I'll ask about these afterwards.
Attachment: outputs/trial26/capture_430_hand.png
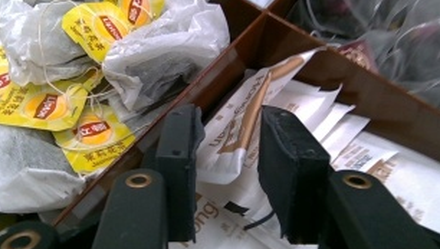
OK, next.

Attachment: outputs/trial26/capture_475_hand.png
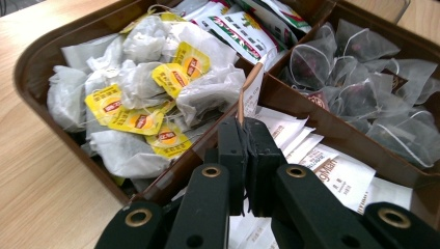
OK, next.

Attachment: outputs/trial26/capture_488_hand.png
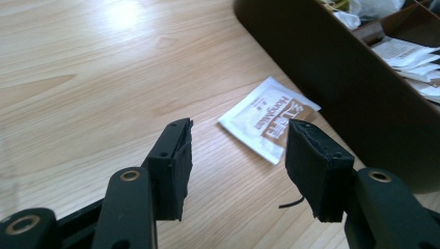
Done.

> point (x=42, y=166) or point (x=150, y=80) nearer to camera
point (x=42, y=166)
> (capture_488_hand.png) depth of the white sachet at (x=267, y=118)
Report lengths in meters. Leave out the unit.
0.164
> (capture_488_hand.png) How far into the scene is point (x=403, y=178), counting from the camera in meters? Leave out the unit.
0.149
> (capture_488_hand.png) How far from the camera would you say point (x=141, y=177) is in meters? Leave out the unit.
0.067
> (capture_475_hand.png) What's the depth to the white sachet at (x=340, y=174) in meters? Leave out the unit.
0.148
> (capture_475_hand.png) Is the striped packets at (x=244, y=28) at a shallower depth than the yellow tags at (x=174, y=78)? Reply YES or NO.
NO
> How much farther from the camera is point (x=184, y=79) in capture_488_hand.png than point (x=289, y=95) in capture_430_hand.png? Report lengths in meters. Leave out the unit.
0.039
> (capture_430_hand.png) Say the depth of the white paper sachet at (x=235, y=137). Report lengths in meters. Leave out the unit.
0.119
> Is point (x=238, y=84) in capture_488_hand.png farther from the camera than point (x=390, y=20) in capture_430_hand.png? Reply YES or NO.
YES
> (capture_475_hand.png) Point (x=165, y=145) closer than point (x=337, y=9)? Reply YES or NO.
YES
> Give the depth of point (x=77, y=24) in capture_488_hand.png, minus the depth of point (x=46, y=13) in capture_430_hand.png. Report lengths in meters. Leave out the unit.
0.064
